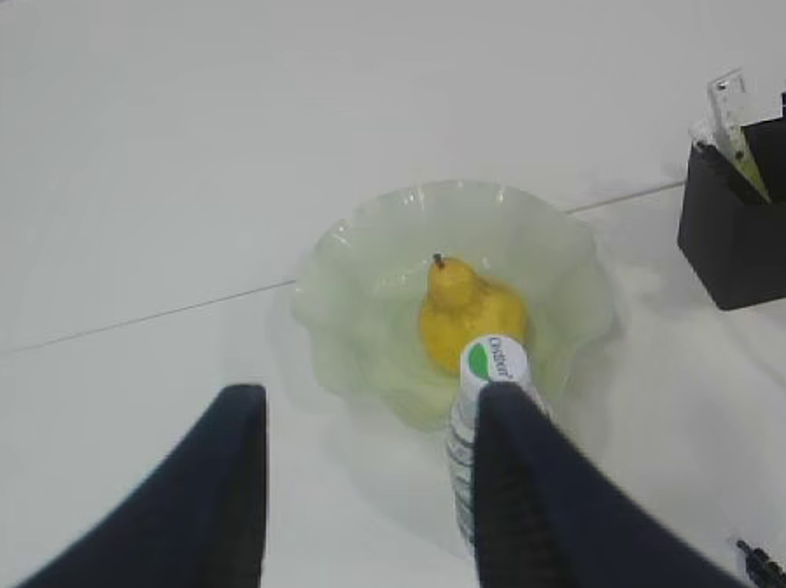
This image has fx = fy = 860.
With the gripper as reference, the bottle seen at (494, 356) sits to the right.
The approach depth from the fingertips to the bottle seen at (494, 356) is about 245 millimeters.
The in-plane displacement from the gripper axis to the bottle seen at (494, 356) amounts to 61 millimeters to the right and 128 millimeters down.
